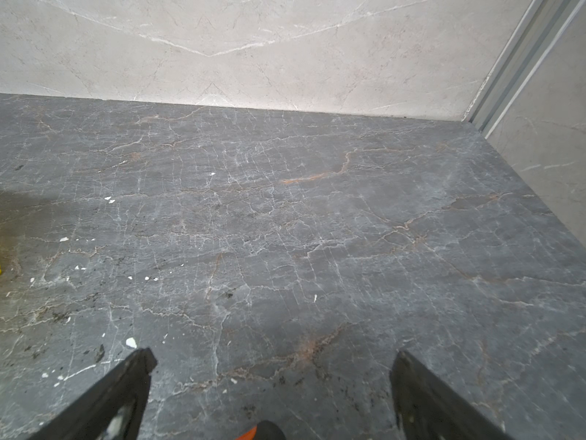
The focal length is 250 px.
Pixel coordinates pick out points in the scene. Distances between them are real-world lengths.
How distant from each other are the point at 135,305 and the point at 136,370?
0.373 ft

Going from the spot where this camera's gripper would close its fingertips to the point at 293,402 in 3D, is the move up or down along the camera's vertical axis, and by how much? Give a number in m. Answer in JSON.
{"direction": "down", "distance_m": 0.053}

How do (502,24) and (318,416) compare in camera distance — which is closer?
(318,416)

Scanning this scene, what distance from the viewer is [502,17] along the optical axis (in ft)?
1.134

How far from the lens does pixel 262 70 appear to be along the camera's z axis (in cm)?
37.6

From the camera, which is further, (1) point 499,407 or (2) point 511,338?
(2) point 511,338

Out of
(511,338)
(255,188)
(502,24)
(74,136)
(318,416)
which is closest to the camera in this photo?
(318,416)

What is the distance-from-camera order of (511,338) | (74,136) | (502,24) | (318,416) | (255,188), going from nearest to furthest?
(318,416), (511,338), (255,188), (74,136), (502,24)

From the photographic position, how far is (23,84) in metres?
0.368

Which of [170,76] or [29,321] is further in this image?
[170,76]

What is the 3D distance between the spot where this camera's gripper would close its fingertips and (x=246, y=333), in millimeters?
84

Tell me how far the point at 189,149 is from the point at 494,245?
34.1cm

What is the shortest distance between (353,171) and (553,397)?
225mm

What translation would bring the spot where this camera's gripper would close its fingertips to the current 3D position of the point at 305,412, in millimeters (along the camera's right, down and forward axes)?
(16, 56, 52)

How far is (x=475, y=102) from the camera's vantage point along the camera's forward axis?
0.413 m

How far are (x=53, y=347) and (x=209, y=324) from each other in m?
0.101

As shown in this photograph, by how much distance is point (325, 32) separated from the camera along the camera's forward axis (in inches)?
13.72

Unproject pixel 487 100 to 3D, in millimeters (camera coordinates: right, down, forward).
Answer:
(295, -170, 399)

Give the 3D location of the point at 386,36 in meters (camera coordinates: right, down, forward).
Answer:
(0.130, -0.241, 0.355)

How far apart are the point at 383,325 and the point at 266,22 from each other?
0.377 m

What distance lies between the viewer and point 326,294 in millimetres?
195

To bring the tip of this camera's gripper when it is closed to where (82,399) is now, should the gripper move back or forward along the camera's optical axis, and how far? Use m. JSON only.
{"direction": "back", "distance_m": 0.030}

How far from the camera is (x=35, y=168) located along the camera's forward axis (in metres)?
0.257

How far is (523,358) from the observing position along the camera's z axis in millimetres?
181

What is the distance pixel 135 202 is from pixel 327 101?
0.323 metres

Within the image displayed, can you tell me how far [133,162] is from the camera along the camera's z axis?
27.7 cm

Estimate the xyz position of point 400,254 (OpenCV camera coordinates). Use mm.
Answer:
(94, 29, 226)
